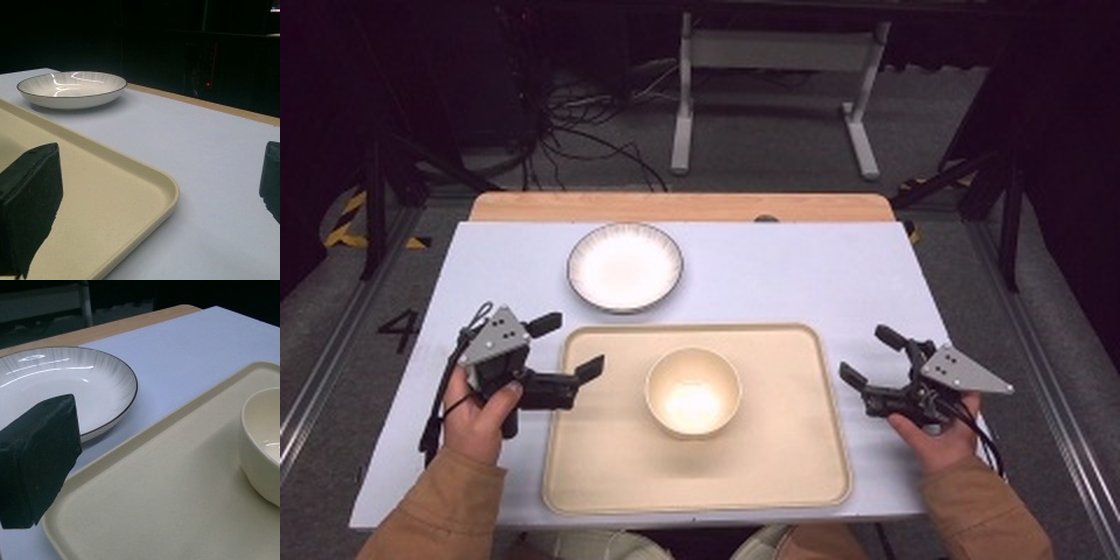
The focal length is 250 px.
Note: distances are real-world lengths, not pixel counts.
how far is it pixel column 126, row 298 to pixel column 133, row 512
2.405 meters
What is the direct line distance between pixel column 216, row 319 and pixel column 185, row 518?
0.488 meters
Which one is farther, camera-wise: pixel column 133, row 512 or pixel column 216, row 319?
pixel column 216, row 319
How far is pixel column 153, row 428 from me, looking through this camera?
0.264 meters
